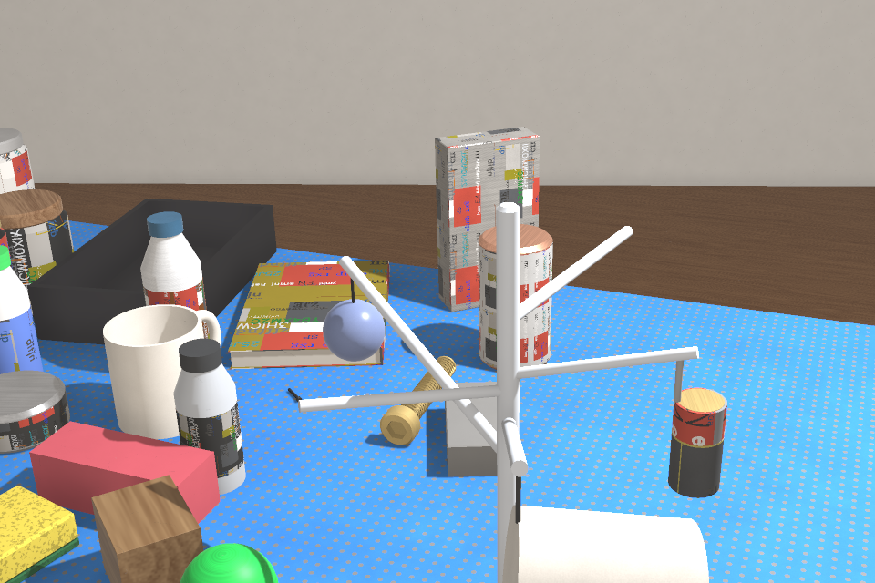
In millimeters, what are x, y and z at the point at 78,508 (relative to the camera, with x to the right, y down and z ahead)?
(-266, 161, 817)

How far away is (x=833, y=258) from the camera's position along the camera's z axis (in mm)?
3164

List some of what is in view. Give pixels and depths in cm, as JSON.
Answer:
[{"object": "bottle", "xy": [210, 410], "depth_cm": 80.3}, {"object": "mug", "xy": [151, 364], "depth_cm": 87.9}]

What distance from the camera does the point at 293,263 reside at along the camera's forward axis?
3.914 feet

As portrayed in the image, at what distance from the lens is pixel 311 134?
381.0cm

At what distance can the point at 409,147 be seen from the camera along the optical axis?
3.799m

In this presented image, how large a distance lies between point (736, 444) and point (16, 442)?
0.578 metres

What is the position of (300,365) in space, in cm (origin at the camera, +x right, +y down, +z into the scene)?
(-12.7, 6.9, 101.7)

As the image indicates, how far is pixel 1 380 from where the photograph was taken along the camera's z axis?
3.065 ft

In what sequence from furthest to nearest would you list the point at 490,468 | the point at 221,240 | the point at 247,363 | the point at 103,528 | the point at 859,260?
the point at 859,260 → the point at 221,240 → the point at 247,363 → the point at 490,468 → the point at 103,528

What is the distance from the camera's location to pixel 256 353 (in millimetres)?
1012

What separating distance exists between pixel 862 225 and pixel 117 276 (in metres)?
2.747

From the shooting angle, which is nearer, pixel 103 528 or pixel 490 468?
pixel 103 528

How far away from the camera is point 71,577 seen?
0.748 meters

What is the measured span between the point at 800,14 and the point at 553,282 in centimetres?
323.5

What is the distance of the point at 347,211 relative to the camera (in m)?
3.620

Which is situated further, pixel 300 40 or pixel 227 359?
pixel 300 40

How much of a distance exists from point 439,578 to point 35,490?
1.084 ft
